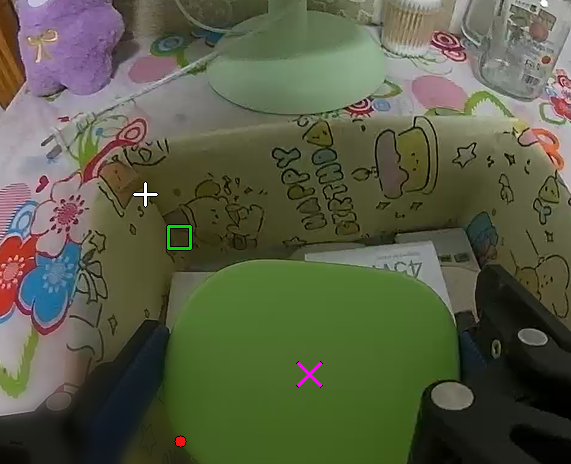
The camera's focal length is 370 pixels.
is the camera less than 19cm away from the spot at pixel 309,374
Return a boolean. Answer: true
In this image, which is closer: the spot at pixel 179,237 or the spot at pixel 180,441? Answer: spot at pixel 180,441
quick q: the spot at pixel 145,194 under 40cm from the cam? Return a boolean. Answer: true
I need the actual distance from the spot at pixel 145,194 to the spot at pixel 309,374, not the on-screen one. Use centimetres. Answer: 10.2
